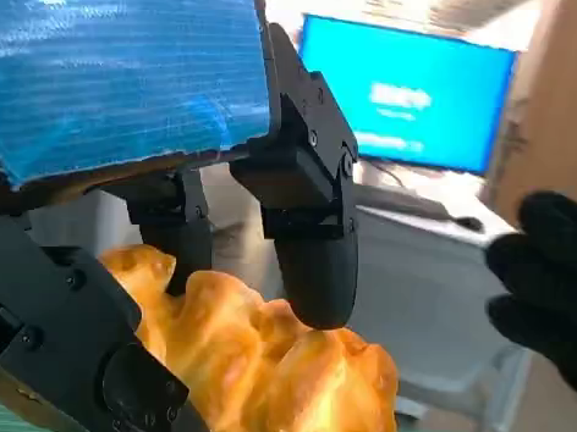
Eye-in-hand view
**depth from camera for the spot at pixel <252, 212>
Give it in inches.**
139 inches

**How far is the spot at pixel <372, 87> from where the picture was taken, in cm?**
128 centimeters

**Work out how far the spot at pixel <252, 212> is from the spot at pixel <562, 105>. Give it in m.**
2.23 meters

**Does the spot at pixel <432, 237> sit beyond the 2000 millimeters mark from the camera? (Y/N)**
N

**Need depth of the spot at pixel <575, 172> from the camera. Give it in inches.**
122 inches

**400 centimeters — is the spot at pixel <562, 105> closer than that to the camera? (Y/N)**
Y

